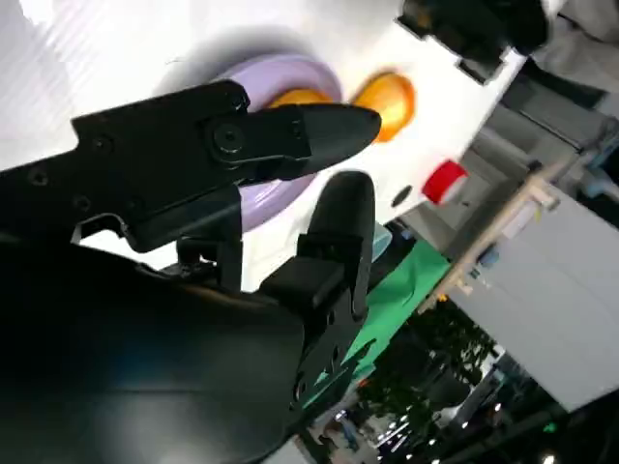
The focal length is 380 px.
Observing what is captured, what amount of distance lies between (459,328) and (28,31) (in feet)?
14.245

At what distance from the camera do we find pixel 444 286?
2262mm

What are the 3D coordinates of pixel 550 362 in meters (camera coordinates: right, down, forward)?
(1.597, 0.843, 2.486)

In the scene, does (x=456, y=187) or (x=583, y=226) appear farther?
(x=583, y=226)

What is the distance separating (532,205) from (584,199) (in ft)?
1.420

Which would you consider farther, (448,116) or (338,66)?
(448,116)

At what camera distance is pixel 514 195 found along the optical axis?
6.421 ft

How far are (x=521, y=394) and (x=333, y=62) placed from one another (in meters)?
5.175

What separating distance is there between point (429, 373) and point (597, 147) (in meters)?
1.541

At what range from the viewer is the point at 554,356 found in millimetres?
2451

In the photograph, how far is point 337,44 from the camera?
0.335 metres

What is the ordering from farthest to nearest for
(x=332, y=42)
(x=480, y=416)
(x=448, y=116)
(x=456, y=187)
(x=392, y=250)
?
(x=480, y=416)
(x=392, y=250)
(x=456, y=187)
(x=448, y=116)
(x=332, y=42)

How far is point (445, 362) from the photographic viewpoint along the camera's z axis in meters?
2.272

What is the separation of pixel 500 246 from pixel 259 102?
2.390 meters

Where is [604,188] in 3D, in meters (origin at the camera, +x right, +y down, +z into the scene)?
(1.716, -0.276, 2.188)

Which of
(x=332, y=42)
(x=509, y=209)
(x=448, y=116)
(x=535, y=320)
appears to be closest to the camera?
(x=332, y=42)

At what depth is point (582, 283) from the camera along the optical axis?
7.050 feet

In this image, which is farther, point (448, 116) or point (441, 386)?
point (441, 386)

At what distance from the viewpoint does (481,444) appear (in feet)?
15.306

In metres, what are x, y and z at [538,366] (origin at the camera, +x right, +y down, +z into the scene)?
(1.560, 0.902, 2.563)

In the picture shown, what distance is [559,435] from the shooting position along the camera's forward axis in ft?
13.832

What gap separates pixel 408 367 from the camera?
224.5 centimetres

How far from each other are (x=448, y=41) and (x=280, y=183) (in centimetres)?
21.2
